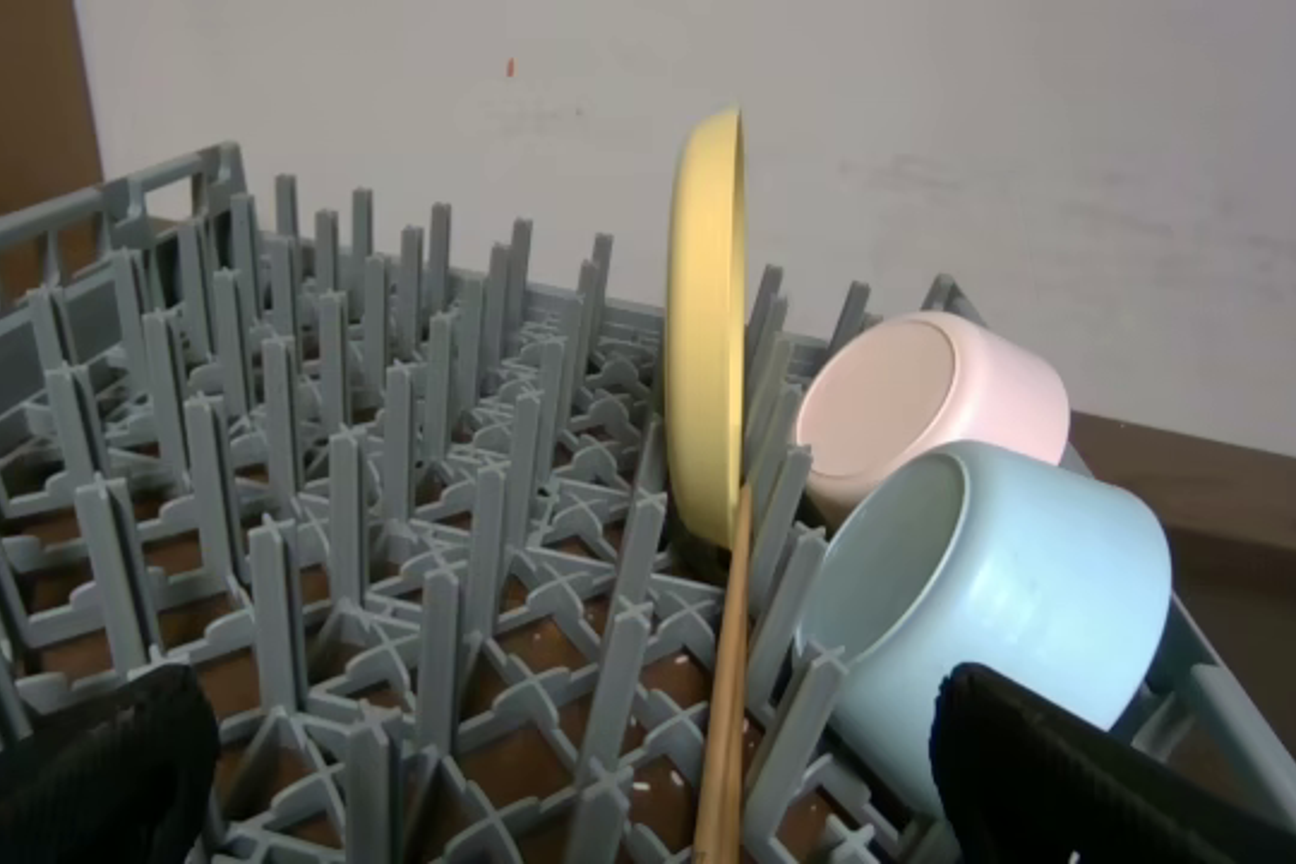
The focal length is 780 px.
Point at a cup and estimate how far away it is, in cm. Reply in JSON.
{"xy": [997, 562], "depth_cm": 20.4}
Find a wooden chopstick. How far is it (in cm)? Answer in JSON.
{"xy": [718, 814], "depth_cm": 22.2}
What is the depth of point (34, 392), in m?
0.395
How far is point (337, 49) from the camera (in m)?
0.579
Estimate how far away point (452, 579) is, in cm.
21.8
